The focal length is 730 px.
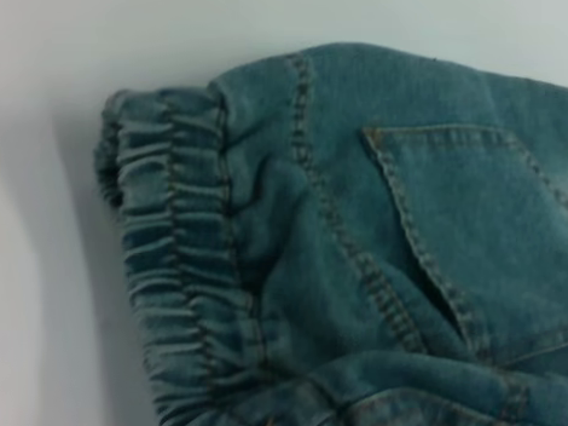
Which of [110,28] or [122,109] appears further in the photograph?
[110,28]

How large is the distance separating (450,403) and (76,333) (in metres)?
0.119

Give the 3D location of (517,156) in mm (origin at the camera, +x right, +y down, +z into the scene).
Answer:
(120, -29, 382)

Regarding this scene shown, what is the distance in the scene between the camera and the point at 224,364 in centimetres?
21.8

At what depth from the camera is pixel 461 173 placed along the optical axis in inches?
13.69

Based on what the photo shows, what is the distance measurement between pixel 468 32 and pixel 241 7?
0.157m

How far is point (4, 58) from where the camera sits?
0.251 m

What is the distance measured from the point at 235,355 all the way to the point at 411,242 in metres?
0.111

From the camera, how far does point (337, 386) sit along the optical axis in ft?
0.745

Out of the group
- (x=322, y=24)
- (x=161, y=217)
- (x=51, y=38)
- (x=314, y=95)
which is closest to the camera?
(x=161, y=217)

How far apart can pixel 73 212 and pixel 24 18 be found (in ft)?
0.251

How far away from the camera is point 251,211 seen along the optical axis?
0.831ft

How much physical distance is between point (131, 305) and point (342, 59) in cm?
15.1

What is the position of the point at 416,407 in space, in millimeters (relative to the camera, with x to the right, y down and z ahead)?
(42, 62, 233)

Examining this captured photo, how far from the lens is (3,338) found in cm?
20.7

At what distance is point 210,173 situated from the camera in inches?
9.65

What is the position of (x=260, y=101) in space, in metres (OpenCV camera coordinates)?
(-0.009, -0.041, 0.272)

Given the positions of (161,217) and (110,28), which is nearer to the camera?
(161,217)

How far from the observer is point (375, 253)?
0.961 ft

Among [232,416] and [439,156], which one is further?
[439,156]

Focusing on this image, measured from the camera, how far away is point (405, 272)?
294mm

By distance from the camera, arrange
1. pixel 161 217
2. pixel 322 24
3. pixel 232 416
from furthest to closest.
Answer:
pixel 322 24
pixel 161 217
pixel 232 416
